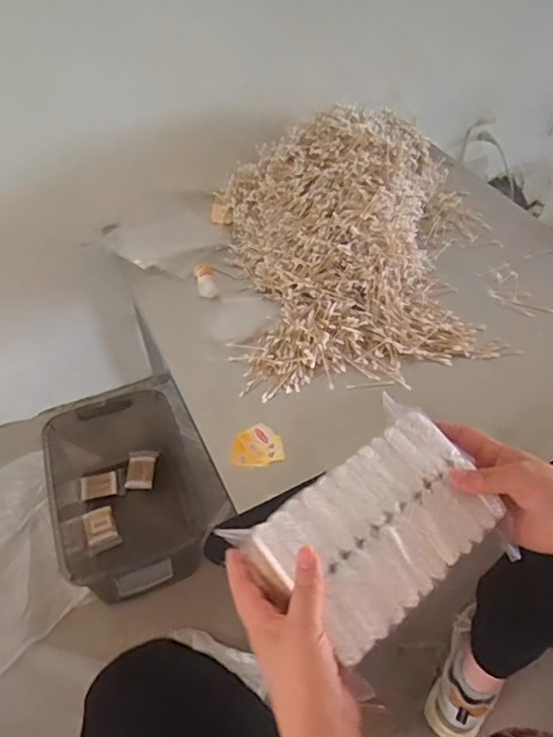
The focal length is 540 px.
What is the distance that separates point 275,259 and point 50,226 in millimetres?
527

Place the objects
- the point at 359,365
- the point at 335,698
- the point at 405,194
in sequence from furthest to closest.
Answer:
1. the point at 405,194
2. the point at 359,365
3. the point at 335,698

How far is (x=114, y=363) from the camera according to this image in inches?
50.78

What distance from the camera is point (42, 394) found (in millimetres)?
1299

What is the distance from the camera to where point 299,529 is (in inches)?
16.26

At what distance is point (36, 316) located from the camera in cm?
121.7

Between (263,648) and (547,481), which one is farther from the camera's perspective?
(547,481)

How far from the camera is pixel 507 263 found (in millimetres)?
944

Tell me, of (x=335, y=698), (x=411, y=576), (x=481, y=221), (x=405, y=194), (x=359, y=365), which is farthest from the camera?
(x=481, y=221)

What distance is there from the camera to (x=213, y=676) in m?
0.553

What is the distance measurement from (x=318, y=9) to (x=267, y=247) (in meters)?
0.373

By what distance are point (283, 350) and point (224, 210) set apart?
0.345 m

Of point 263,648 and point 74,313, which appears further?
point 74,313

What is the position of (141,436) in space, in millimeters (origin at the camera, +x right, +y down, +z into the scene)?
(-291, 146, 1170)

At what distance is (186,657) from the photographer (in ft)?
1.834

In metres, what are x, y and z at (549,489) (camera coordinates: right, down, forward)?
(0.215, 0.095, 0.427)

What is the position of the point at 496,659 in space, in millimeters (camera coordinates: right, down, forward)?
(312, 413, 770)

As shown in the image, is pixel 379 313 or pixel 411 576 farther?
pixel 379 313

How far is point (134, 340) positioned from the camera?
4.101 ft

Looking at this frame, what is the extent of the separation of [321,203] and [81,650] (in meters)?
0.873

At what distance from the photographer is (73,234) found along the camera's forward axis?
1.124 meters

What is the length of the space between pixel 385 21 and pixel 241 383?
608mm

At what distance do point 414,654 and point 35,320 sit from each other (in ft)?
3.379
